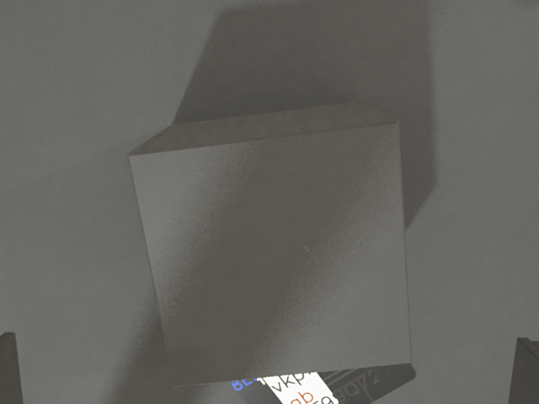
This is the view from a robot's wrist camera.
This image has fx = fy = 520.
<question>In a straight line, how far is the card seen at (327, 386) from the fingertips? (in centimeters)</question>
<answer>18.4 cm.</answer>
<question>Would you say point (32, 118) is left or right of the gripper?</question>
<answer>Left.</answer>
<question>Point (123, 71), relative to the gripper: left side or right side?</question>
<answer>Left.</answer>
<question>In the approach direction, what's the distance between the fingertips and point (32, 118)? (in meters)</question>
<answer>0.148 m.</answer>
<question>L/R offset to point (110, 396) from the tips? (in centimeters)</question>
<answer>Left: 8.6 cm.</answer>
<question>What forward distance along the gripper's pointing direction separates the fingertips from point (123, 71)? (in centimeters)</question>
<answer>14.7 cm.</answer>
